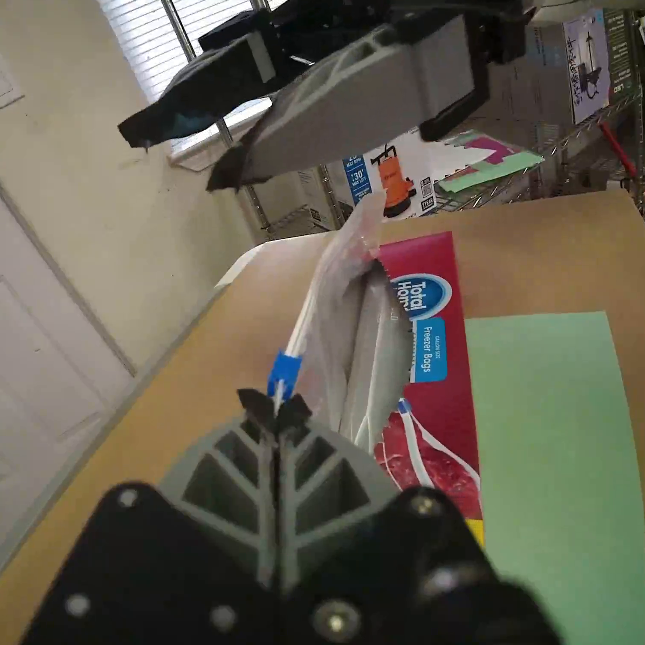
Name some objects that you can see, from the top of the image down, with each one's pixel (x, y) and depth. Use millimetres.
1. cardboard box: [619, 35], 972 mm
2. cardboard box: [562, 77], 949 mm
3. green paper sheet: [517, 161], 888 mm
4. cardboard box: [407, 167], 833 mm
5. cardboard box: [314, 196], 961 mm
6. metal wire shelf: [473, 198], 875 mm

